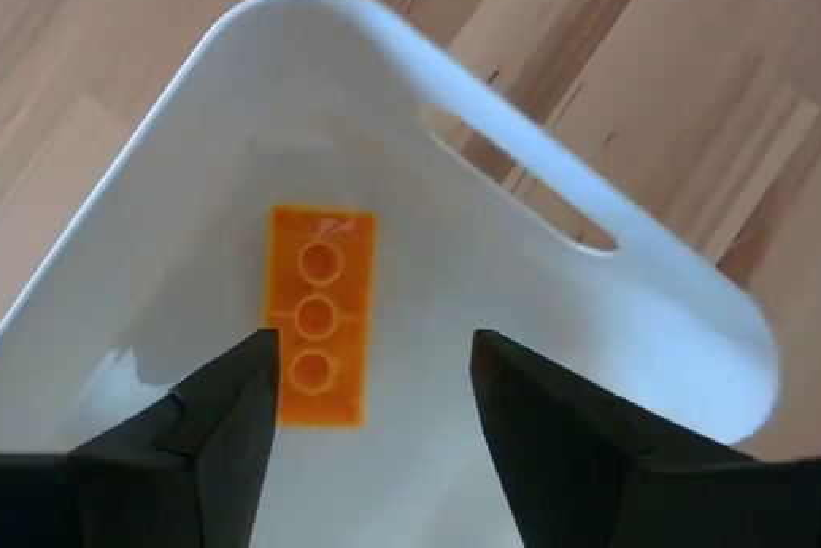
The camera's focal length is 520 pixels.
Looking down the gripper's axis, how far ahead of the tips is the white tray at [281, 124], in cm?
8.4
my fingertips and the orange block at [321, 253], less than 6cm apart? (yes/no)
Yes.
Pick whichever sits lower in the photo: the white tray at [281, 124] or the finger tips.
The finger tips.
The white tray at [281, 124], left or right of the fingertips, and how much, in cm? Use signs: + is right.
-2.9
